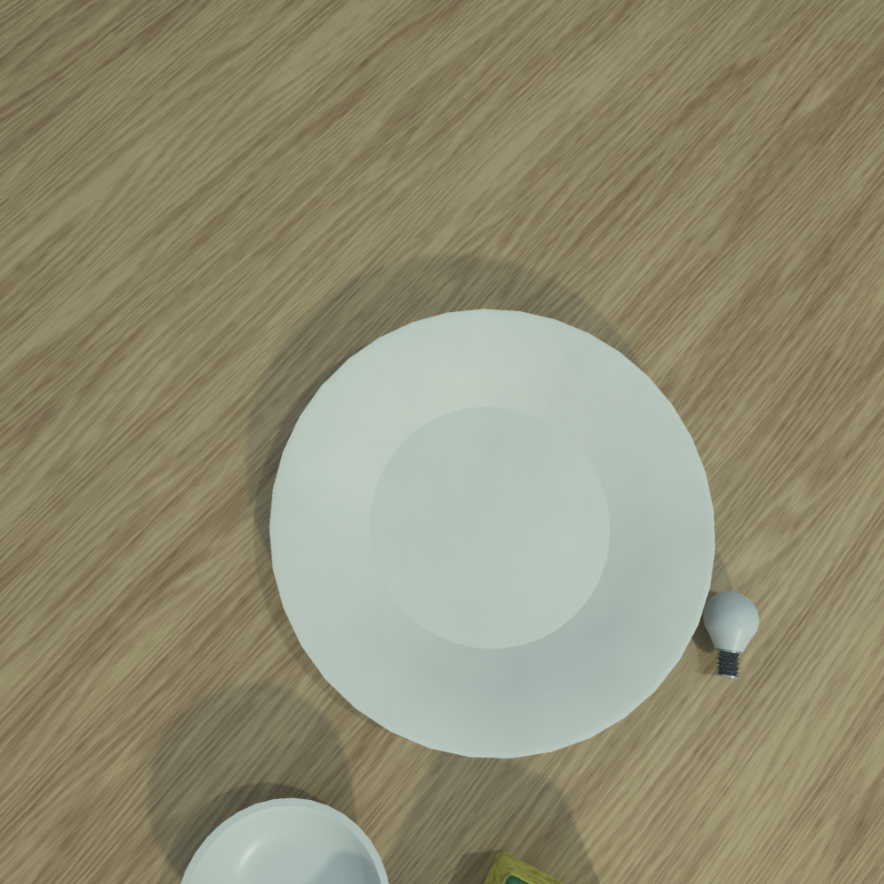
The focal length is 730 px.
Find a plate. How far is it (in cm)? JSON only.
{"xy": [492, 533], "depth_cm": 34.8}
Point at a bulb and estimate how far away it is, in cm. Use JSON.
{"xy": [730, 628], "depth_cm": 32.8}
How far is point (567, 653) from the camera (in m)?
0.33
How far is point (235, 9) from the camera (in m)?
0.40
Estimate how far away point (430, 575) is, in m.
0.34
